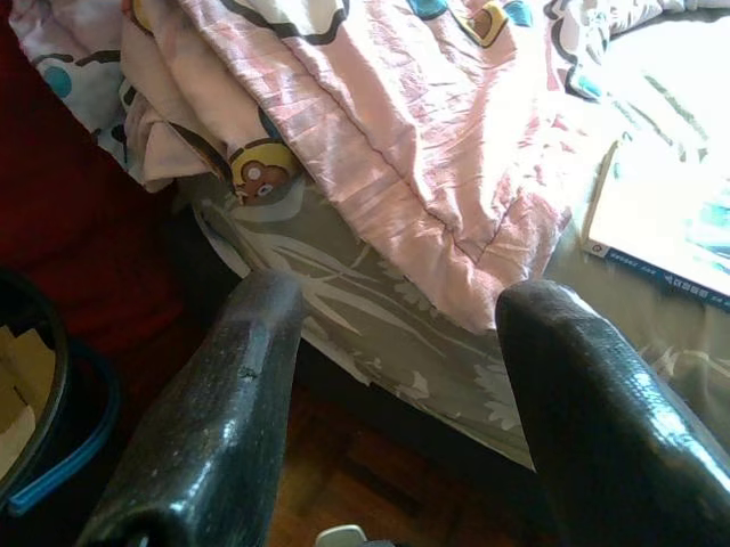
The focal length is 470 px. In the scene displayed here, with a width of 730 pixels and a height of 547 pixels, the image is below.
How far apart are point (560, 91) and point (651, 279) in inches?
8.74

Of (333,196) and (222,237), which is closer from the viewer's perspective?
(333,196)

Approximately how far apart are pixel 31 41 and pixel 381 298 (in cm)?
39.4

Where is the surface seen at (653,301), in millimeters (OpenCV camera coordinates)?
(216, 24, 340)

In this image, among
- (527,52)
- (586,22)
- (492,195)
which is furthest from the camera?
(586,22)

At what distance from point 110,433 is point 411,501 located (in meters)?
0.40

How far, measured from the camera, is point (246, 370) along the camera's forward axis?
0.210 feet

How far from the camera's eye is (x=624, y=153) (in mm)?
413

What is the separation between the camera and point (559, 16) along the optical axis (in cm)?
52.0

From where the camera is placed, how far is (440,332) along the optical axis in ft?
1.40

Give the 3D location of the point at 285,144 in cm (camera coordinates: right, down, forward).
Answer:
(-6.2, -10.2, 37.5)

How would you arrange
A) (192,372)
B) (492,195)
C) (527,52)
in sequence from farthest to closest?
(527,52) > (492,195) > (192,372)

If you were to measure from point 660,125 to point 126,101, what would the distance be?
539mm

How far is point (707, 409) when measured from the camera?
0.33 metres

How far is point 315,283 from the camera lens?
45.9 centimetres

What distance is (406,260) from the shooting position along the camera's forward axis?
36.1 cm

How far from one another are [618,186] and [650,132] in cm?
13.7

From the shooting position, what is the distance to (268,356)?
6.9cm

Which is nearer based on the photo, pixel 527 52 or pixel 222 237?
pixel 527 52

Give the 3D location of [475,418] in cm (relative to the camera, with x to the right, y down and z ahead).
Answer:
(11.5, 15.2, 47.1)

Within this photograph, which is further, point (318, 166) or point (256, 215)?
point (256, 215)

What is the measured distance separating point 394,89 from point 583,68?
239 millimetres

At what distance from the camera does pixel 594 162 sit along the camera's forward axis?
390 millimetres
